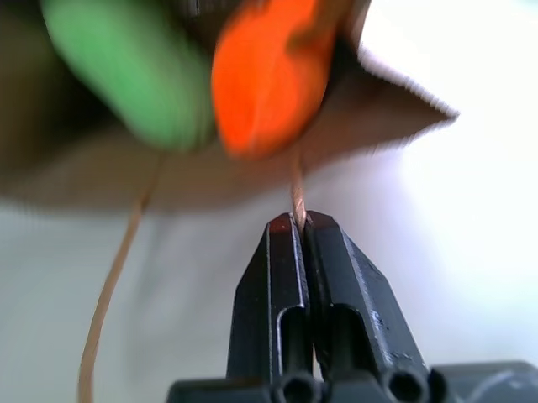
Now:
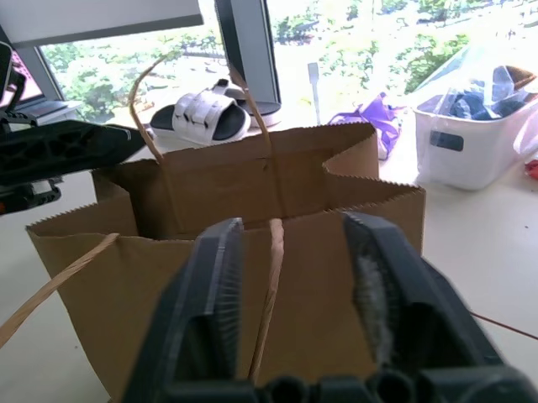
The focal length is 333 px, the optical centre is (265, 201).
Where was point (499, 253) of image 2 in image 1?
out of view
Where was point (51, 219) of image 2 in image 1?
out of view
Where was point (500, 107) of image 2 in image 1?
out of view
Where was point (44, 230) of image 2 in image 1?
out of view
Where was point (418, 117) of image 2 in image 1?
out of view
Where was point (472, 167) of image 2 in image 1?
out of view
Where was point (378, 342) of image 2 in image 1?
on the gripper
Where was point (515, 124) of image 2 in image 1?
out of view
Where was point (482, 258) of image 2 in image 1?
out of view
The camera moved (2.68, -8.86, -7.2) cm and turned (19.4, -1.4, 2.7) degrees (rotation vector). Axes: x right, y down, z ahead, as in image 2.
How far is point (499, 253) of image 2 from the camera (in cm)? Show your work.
Same point in image 1: out of view, so can't triangulate
Estimated depth ≈ 28.6 cm
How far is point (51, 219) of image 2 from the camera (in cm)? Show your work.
Same point in image 1: out of view, so can't triangulate
Estimated depth ≈ 16.1 cm
